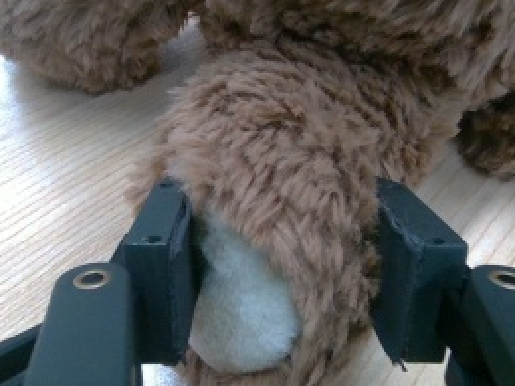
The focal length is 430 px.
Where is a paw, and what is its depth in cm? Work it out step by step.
Pixel: (248, 321)
Endpoints: (240, 372), (255, 250)
Span in the image = √((255 − 240)² + (372 − 250)²) = 123 px
Physical span ≈ 2.5 cm
Depth = focal length × physical span ÷ span in the image = 430 × 2.5 ÷ 123 = 8.7 cm
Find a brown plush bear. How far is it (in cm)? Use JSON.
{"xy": [361, 70], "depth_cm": 10.4}
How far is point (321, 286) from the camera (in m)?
0.081
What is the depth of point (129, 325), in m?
0.063
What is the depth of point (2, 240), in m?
0.132
